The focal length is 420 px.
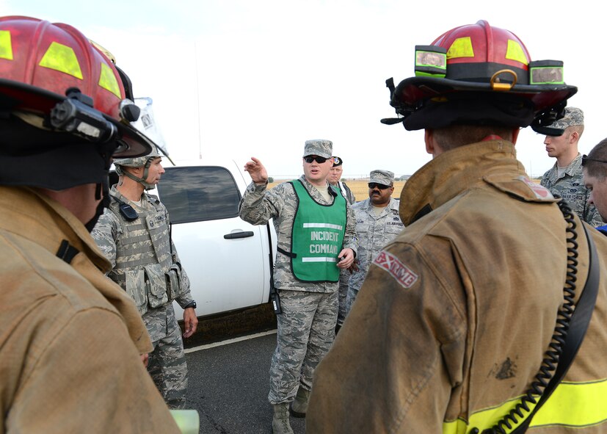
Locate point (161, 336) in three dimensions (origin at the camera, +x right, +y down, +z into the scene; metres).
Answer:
(-0.98, 0.82, 2.85)

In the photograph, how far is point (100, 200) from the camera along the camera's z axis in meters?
1.23

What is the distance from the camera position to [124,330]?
2.70 feet

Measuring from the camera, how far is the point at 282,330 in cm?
334

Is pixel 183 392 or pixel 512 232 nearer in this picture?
pixel 512 232

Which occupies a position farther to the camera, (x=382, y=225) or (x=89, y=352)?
(x=382, y=225)

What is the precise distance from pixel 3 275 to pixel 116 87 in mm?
709

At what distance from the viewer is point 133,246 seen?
9.32ft

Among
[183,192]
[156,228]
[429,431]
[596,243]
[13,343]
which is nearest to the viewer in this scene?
[13,343]

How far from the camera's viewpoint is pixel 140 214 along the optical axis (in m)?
2.92

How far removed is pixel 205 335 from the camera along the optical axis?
4.96 meters

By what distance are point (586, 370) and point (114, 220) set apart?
2.62 meters

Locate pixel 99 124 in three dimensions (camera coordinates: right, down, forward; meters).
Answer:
(-0.49, -0.22, 1.00)

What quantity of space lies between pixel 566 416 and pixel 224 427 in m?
2.70

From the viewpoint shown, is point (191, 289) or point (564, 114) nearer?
point (564, 114)

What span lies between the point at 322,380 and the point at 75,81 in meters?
1.05

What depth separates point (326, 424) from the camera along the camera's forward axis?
3.79ft

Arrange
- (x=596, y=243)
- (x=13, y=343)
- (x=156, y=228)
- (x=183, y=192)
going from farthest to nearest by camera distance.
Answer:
(x=183, y=192)
(x=156, y=228)
(x=596, y=243)
(x=13, y=343)

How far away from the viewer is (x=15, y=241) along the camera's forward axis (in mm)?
845

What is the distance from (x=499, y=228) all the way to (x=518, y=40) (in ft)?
2.39

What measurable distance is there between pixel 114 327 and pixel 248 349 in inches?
156

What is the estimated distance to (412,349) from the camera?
3.27 feet

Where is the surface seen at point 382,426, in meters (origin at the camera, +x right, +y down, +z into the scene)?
(0.19, 0.51, 1.00)
